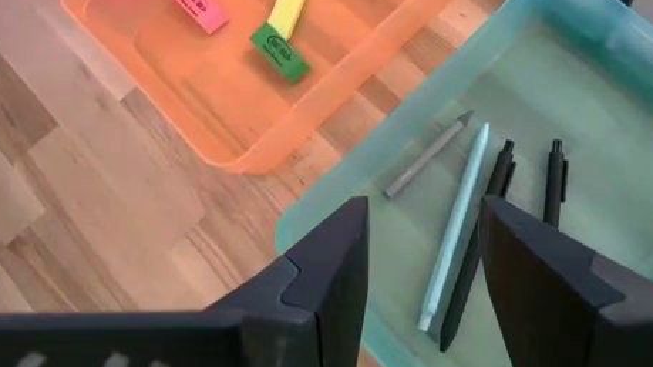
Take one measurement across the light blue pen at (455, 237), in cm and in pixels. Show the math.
True span: about 14.6 cm
Edges: (427, 332), (489, 128)
Apparent span = sqrt((489 - 427)^2 + (332 - 128)^2) = 213 px
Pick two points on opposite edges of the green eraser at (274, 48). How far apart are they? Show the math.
True span: about 5.0 cm
Edges: (256, 30), (302, 77)
Apparent span = sqrt((302 - 256)^2 + (77 - 30)^2) = 66 px
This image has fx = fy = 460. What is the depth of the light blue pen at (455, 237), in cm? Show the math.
Distance = focal length * true span / apparent span = 460 * 14.6 / 213 = 31.5 cm
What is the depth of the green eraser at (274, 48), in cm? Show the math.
Distance = focal length * true span / apparent span = 460 * 5.0 / 66 = 34.8 cm
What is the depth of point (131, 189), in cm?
33.6
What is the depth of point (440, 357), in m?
0.29
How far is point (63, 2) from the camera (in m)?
0.30
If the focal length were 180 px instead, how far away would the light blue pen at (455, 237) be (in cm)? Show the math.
Distance = focal length * true span / apparent span = 180 * 14.6 / 213 = 12.3 cm
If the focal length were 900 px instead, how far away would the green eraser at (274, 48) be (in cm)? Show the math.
Distance = focal length * true span / apparent span = 900 * 5.0 / 66 = 68.2 cm
